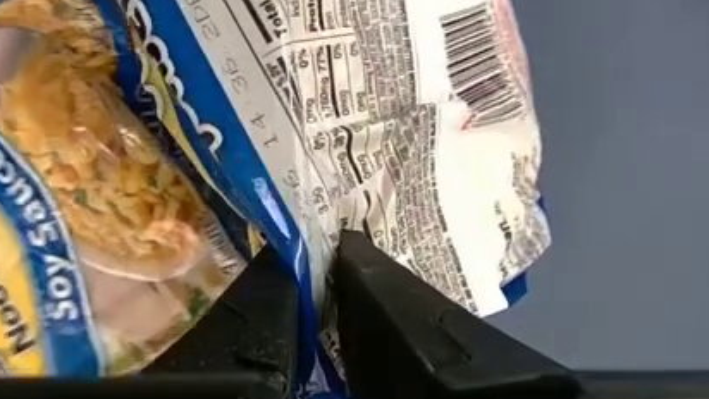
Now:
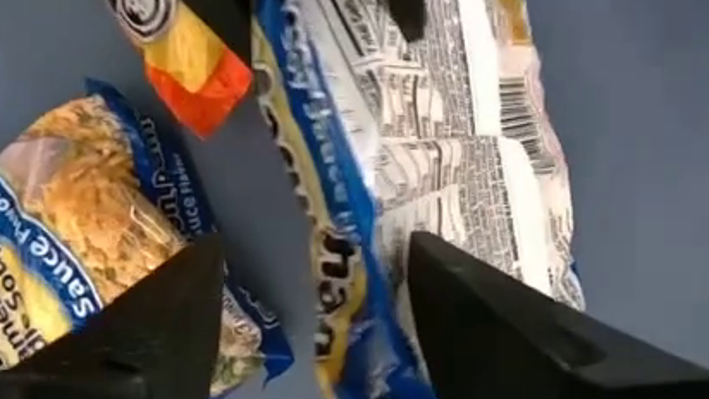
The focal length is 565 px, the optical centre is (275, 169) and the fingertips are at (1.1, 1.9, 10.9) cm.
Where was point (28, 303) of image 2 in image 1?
out of view
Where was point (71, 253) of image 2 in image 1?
[32, 170]
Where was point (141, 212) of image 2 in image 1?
[124, 127]
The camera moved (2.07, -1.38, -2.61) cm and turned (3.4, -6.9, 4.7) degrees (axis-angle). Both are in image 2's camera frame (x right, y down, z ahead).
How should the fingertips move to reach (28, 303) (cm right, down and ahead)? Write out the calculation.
Match in image 1: out of view, so can't triangulate
Depth ~ 19.7 cm
Right of the camera = (x - centre x) * depth / focal length = (28 - 275) * 19.7 / 565 = -8.6 cm
Down from the camera = (y - centre y) * depth / focal length = (303 - 169) * 19.7 / 565 = 4.7 cm
Offset = (right, down, depth) - fingertips = (-8.6, 4.7, 19.7) - (1.1, 1.9, 10.9) = (-9.7, 2.8, 8.8) cm
Is that point where the fingertips would close? no
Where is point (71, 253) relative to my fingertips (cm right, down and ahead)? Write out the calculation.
Match in image 1: (32, 170)
Lens distortion: small
Without the rotation = (32, 170) rotated by (-3.4, 6.9, -4.7) degrees = (111, 219)
Shift in x = 111 - 71 = 40 px
Pixels from centre = 111 - 275 = -164 px
Depth = (focal length * move right - pixels from centre * move ahead) / shift = (565 * 2.07 - (-164) * (-2.61)) / 40 = (1169.55 - 428.04) / 40 = 741.51 / 40 = 18.5 cm
Right of the camera = (x - centre x) * depth / focal length = (71 - 275) * 18.5 / 565 = -6.7 cm
Down from the camera = (y - centre y) * depth / focal length = (253 - 169) * 18.5 / 565 = 2.8 cm
Offset = (right, down, depth) - fingertips = (-6.7, 2.8, 18.5) - (1.1, 1.9, 10.9) = (-7.8, 0.9, 7.6) cm
Is that point where the fingertips would close? no
